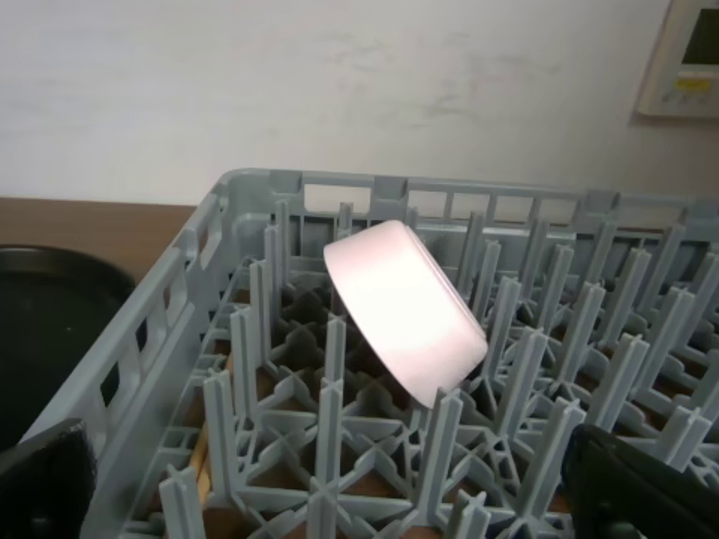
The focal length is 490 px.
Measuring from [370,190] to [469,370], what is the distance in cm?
24.5

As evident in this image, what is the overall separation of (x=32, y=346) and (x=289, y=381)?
0.692 feet

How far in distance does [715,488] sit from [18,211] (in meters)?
0.706

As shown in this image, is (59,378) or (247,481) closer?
(247,481)

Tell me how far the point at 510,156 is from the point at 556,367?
331 millimetres

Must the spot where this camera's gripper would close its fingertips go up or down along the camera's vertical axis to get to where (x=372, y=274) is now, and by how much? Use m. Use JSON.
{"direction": "up", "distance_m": 0.032}

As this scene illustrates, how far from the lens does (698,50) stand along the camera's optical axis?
526 mm

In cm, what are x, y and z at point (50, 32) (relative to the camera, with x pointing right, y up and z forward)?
(-34.4, 26.4, 50.9)

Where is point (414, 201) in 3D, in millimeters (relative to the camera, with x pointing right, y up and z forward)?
(51, 65, 472)

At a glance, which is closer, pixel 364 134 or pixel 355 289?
pixel 355 289

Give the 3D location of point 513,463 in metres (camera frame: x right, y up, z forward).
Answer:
(0.083, -0.106, 0.272)

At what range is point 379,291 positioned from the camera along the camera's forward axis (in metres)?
0.264

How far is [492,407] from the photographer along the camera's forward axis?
12.32 inches

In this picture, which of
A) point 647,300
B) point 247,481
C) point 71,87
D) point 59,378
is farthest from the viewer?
point 71,87

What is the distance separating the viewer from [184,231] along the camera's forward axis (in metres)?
0.320

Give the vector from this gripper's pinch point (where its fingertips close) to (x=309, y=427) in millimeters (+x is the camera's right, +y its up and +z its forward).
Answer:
(-23, -60, 196)

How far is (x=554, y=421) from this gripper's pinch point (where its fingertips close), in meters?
0.163

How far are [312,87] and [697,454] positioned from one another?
1.570 ft

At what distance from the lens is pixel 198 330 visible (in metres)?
0.330

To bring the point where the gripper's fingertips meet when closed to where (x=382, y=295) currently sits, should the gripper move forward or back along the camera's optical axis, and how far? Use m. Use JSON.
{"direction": "forward", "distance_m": 0.169}

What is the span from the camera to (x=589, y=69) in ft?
1.804

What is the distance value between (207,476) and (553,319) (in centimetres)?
27.2

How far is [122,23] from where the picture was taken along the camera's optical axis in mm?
510

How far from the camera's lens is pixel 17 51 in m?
0.516

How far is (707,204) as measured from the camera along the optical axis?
443 millimetres

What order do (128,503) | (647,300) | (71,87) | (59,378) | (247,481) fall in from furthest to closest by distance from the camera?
(71,87) > (647,300) > (59,378) > (247,481) > (128,503)

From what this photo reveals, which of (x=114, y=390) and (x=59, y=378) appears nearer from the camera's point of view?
(x=114, y=390)
